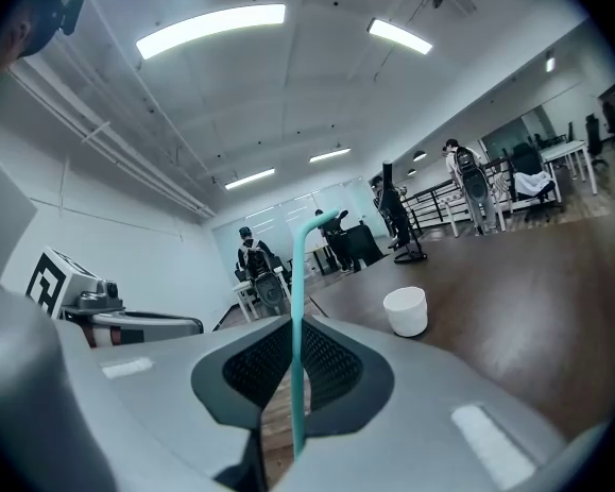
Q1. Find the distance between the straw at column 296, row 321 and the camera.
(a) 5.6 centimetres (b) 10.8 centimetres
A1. b

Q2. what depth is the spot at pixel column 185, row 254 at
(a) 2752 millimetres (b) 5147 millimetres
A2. a

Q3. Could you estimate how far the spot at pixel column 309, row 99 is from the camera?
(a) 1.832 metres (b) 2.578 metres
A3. b

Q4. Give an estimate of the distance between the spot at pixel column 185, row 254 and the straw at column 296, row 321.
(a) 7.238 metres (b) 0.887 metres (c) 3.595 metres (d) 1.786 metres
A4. c

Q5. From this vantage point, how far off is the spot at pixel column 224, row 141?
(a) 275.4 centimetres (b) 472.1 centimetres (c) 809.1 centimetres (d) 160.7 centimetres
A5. a

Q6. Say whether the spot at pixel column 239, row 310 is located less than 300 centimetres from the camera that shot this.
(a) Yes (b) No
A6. b

